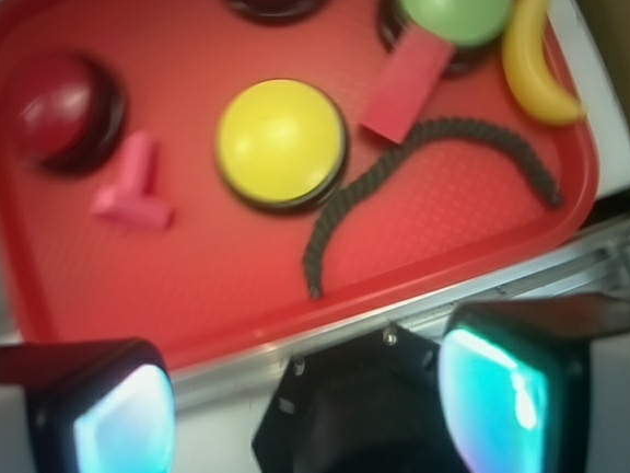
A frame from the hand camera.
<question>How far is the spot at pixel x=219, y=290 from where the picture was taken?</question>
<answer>9.9 inches</answer>
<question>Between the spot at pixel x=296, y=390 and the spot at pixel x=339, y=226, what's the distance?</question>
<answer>4.4 inches</answer>
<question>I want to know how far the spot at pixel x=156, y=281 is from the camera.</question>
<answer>9.9 inches</answer>
